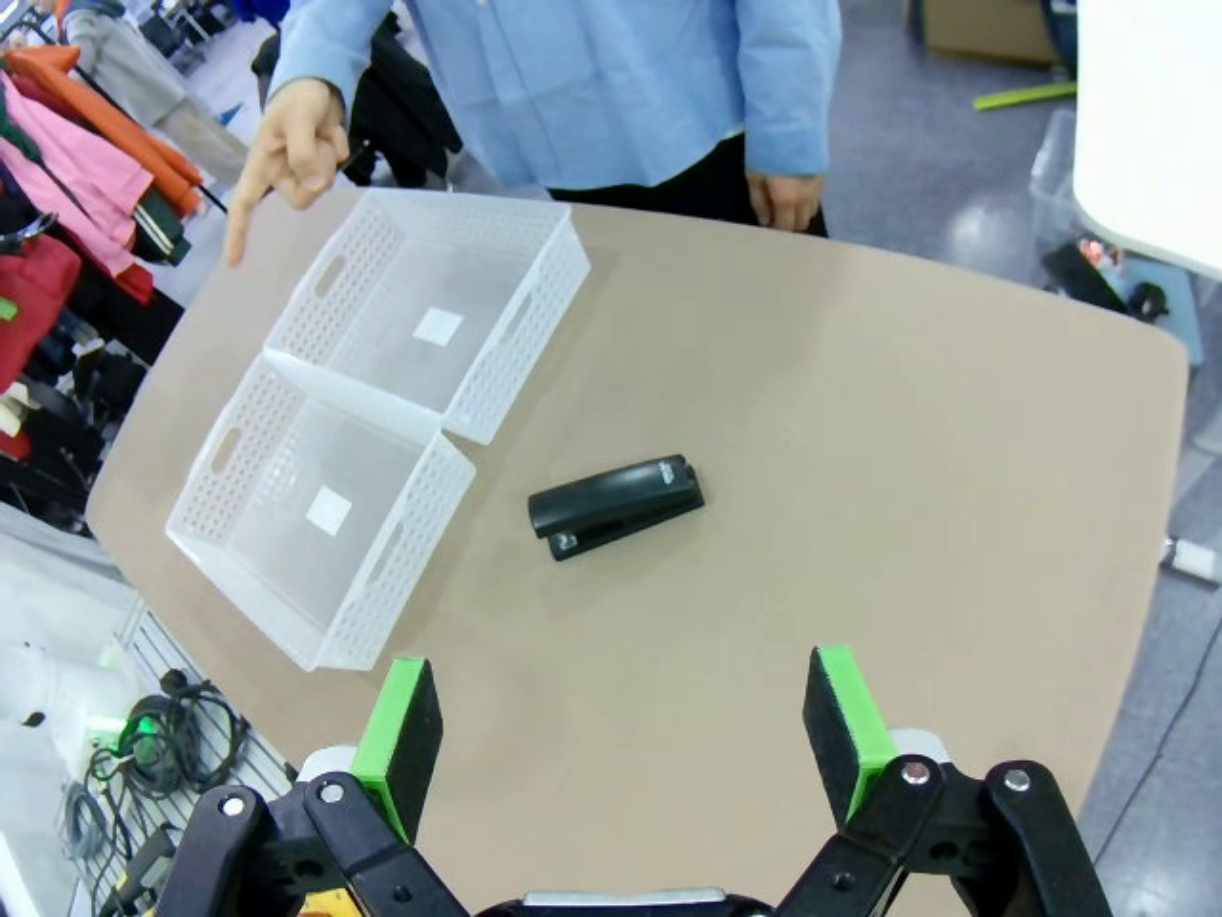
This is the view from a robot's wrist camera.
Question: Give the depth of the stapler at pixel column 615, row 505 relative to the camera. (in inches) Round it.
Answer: about 18 inches

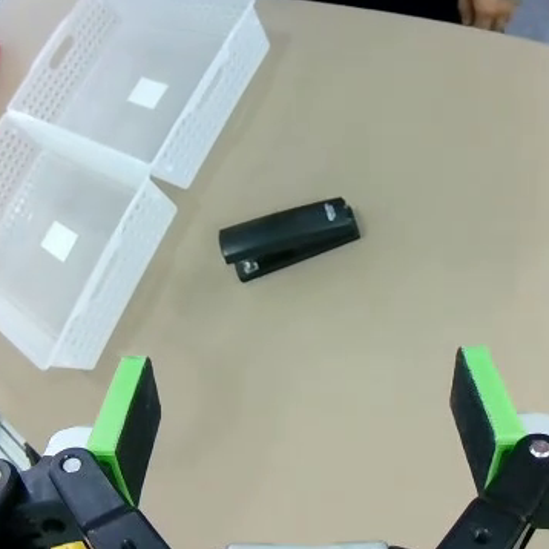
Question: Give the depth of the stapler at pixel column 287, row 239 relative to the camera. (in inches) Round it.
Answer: about 18 inches

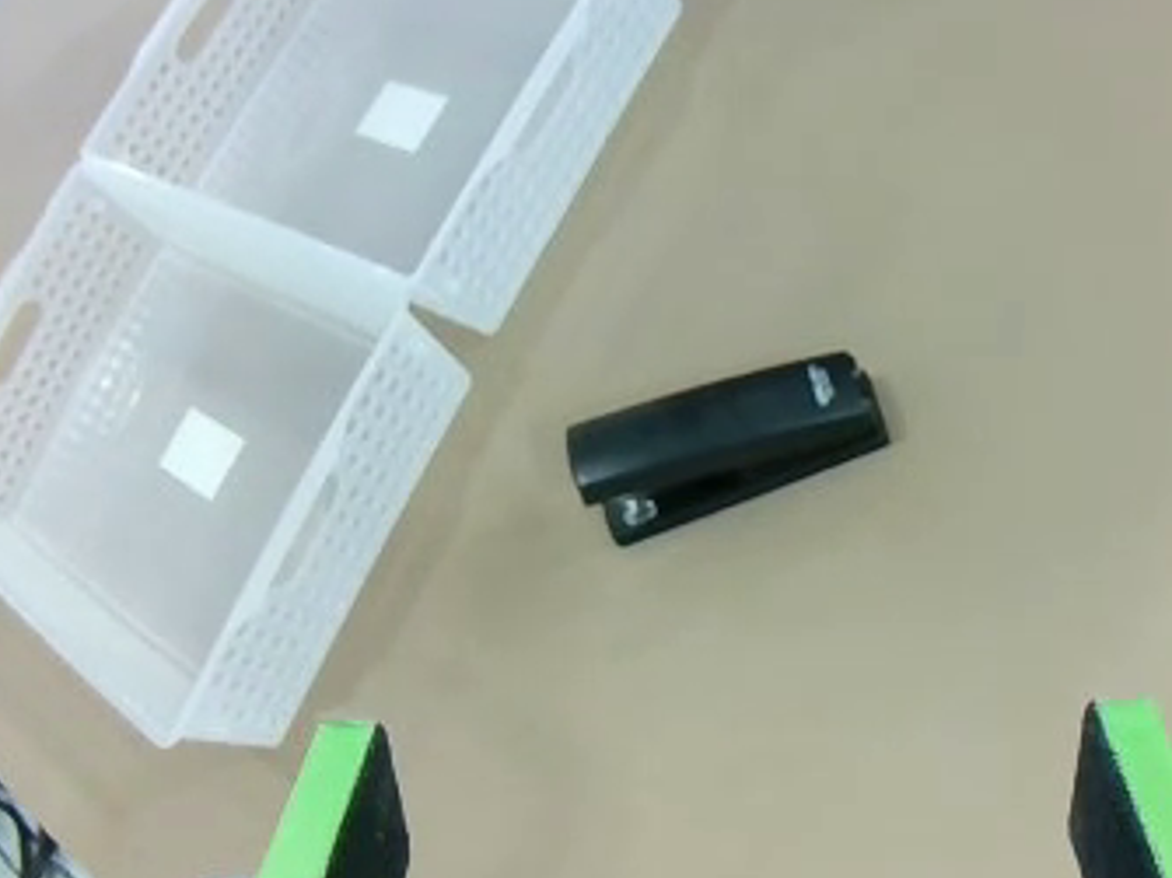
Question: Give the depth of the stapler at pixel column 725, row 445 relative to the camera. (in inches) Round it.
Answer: about 18 inches

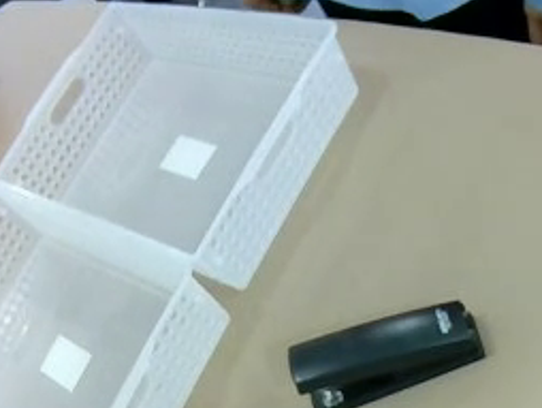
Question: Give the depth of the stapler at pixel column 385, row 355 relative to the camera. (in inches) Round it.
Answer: about 18 inches

